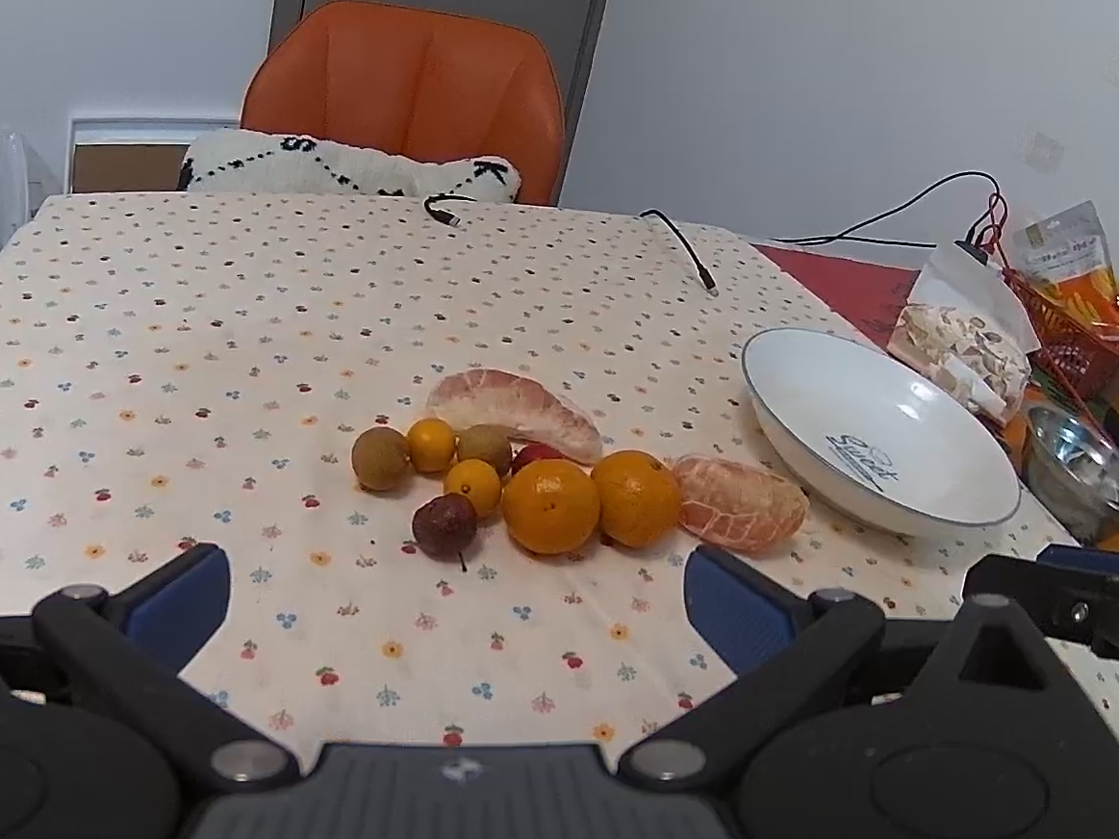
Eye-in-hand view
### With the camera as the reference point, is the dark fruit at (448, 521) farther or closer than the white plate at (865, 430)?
closer

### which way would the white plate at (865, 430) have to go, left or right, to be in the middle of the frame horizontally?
left

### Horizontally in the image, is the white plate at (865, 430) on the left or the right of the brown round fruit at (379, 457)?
right

